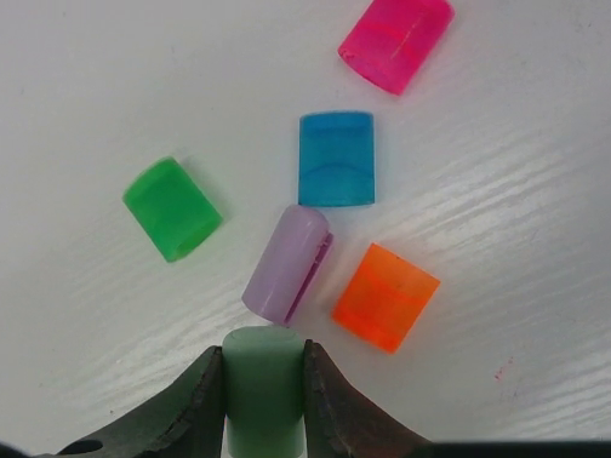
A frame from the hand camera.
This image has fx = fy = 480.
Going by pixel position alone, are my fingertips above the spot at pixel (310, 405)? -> Yes.
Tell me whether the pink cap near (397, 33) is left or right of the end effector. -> Right.
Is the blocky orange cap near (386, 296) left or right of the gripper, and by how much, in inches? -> Right 1.6 in.
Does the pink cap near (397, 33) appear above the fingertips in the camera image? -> Yes.
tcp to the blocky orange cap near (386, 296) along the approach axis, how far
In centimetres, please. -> 2.2 cm.
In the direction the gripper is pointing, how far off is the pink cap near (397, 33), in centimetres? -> 8.6 cm.
